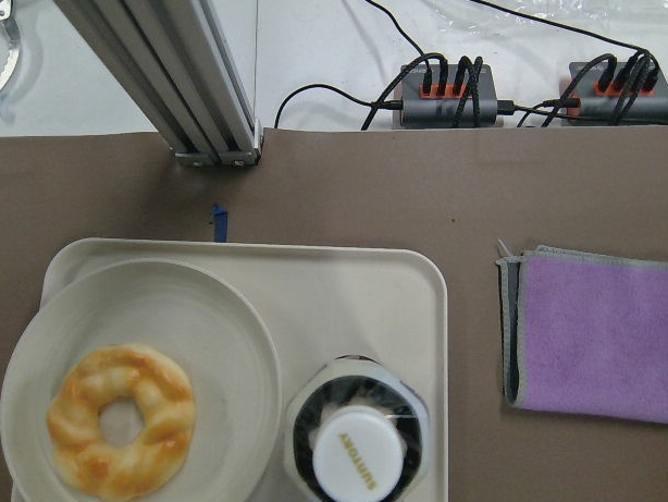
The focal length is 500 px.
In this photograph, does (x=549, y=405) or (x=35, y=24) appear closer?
(x=549, y=405)

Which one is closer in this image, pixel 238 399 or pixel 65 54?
pixel 238 399

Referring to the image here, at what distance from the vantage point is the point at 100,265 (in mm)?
395

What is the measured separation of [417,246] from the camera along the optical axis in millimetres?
397

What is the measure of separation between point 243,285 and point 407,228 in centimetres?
13.7

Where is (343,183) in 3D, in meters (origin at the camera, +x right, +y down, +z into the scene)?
(0.007, -0.055, 0.409)

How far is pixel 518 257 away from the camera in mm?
389

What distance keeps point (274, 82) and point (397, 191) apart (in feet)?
0.733

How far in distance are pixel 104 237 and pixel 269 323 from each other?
15.1cm

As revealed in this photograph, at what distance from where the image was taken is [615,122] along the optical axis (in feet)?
1.565

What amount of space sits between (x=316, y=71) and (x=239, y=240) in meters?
0.242

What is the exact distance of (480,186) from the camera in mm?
406

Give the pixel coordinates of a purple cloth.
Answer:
[593,334]

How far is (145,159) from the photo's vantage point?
41.6 centimetres

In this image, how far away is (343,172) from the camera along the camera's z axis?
0.411 metres

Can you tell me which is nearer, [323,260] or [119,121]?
[323,260]

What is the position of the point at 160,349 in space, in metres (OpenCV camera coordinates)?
(-0.130, 0.073, 0.376)

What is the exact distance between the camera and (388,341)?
1.247ft
